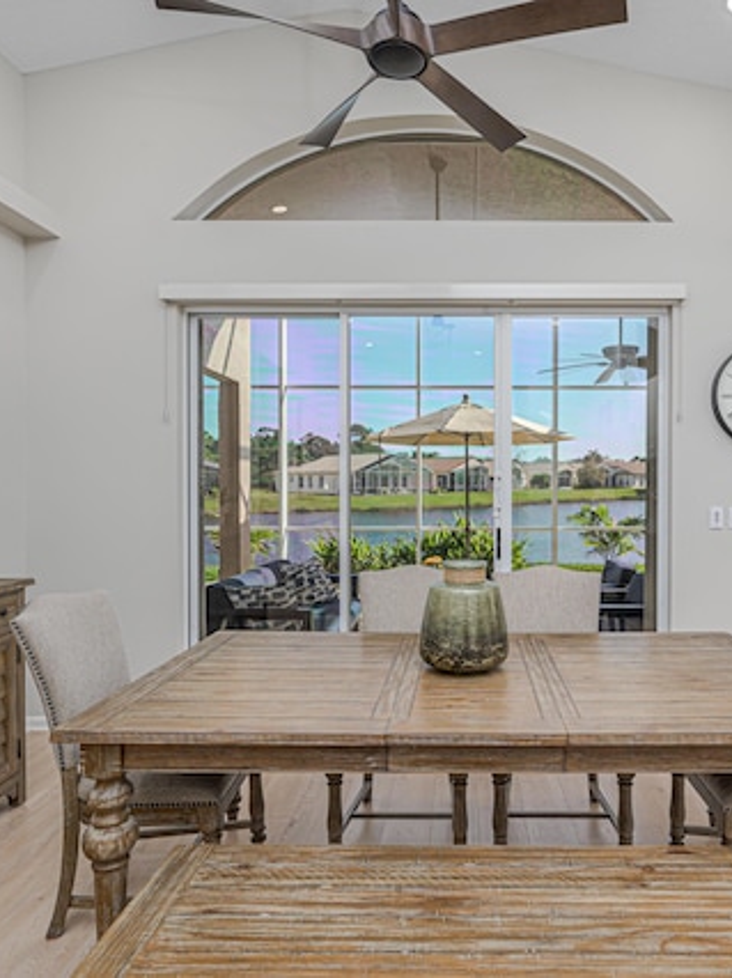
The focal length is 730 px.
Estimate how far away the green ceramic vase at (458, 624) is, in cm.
203.5
